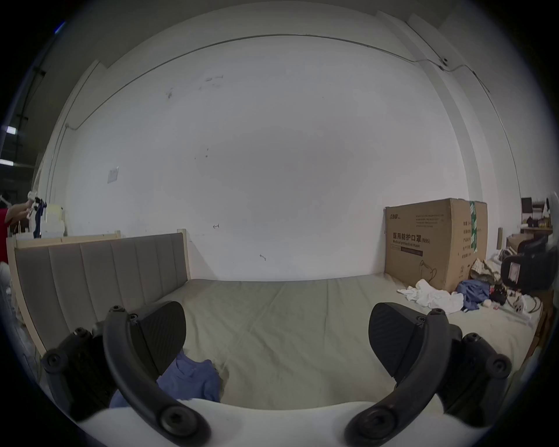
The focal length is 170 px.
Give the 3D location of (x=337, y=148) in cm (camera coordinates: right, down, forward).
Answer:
(42.8, -56.4, 110.3)

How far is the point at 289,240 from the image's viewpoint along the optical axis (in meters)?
1.125

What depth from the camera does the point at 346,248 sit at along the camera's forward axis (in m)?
1.112

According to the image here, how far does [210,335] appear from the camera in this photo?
0.472 meters

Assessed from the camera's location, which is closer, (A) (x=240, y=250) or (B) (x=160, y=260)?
(B) (x=160, y=260)

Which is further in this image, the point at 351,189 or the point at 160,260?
the point at 351,189

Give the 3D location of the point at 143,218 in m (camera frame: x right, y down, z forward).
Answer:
(-1.211, -0.054, 1.149)

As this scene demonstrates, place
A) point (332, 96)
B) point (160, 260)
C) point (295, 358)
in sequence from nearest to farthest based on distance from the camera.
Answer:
point (295, 358) → point (160, 260) → point (332, 96)

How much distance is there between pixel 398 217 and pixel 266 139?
1.091 meters

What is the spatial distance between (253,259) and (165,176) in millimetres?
1017

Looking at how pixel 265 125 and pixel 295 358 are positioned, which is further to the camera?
pixel 265 125

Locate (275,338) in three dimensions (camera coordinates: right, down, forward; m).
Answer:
(-0.012, 0.393, 0.481)

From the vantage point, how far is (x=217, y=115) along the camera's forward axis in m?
1.133

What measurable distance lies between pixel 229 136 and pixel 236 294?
1122 millimetres

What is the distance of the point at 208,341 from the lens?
1.427ft

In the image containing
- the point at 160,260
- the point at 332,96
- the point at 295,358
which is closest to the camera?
the point at 295,358

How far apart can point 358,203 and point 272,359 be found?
1.084 metres

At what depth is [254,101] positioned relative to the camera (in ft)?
3.686

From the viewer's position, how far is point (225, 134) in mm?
1133

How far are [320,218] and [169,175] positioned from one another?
49.33 inches

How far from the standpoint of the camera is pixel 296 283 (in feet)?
3.422

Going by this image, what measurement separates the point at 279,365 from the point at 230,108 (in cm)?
162.9

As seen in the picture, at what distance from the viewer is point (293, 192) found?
112.2 cm
